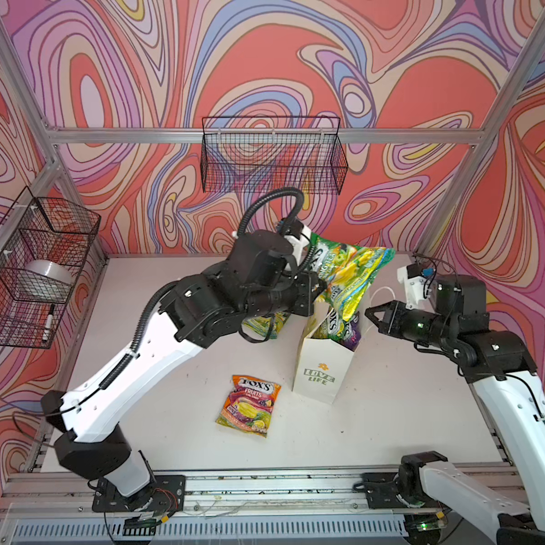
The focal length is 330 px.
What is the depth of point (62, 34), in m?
0.756
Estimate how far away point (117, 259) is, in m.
1.252
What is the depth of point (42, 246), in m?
0.789
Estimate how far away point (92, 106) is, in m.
0.874
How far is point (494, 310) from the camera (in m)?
0.891
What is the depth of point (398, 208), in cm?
114.0
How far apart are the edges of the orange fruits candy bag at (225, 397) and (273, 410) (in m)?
0.126
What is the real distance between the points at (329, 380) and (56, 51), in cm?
101.0
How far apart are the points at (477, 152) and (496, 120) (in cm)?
9.0
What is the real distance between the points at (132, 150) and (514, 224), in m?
1.043
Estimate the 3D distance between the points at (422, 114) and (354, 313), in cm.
71.8
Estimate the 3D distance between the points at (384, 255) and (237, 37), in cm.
63.8
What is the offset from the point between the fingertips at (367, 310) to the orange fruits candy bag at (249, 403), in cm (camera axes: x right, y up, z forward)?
-25.3, -24.4, 13.4
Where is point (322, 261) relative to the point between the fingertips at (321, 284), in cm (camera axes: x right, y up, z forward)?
-0.3, 4.0, -2.0
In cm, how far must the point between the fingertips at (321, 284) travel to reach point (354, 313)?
9.0
